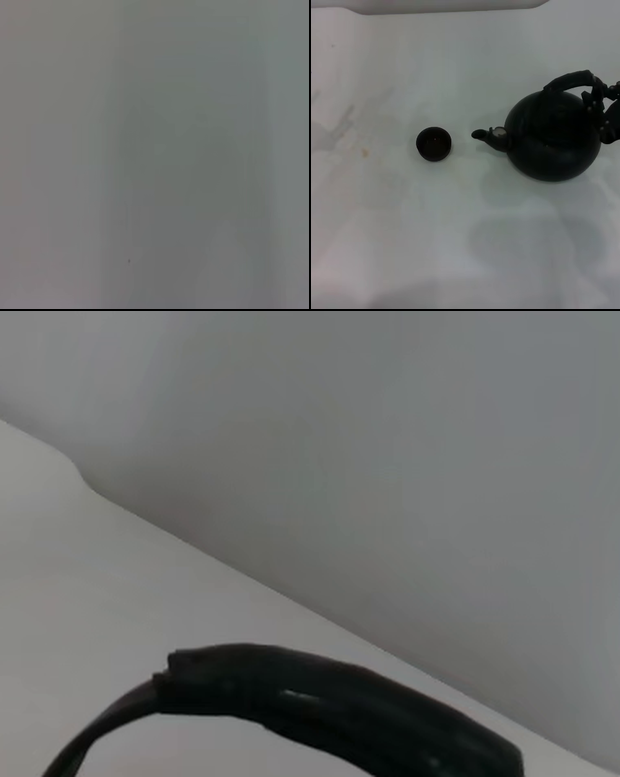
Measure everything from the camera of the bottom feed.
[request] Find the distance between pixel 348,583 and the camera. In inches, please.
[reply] 21.2
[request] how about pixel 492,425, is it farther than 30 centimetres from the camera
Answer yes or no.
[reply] yes
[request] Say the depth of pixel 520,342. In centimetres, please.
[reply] 46.0
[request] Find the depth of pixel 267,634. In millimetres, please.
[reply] 490
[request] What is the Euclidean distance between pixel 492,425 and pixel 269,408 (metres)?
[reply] 0.129
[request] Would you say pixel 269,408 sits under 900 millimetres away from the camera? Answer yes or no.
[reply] yes
